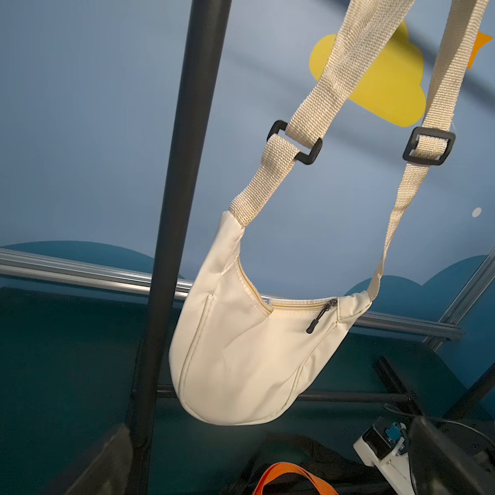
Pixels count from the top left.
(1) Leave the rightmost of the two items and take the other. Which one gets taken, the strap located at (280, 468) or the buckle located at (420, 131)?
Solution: The strap
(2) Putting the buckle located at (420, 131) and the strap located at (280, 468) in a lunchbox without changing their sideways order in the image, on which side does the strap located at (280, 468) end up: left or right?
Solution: Left
